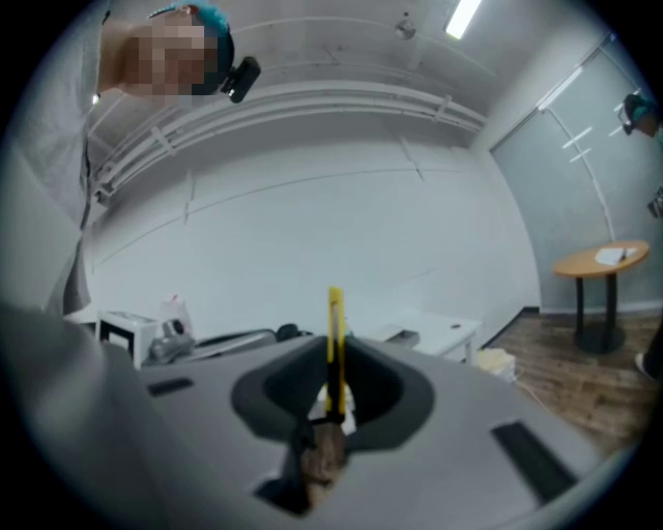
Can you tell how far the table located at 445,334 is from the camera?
63.9 cm from the camera.
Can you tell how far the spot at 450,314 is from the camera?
119.1 cm from the camera.
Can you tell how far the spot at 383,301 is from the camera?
116.2 cm from the camera.
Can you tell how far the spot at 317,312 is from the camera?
110.9 cm from the camera.
